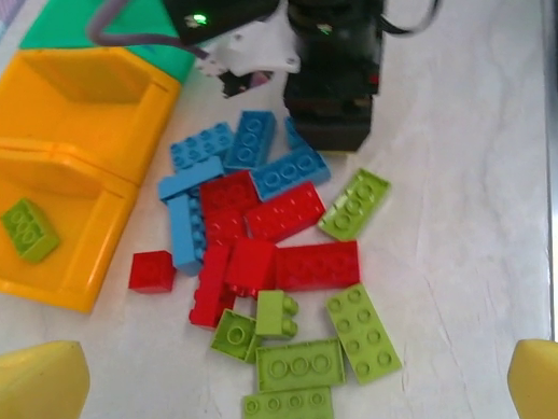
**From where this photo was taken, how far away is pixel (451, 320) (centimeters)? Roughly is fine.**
roughly 30 centimeters

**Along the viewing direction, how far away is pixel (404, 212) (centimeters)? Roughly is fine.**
roughly 34 centimeters

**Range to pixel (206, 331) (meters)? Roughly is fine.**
roughly 0.35 meters

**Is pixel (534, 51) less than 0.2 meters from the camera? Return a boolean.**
false

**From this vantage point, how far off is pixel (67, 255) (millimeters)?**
roughly 418 millimeters

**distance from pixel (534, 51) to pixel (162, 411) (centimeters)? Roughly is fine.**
roughly 45 centimeters

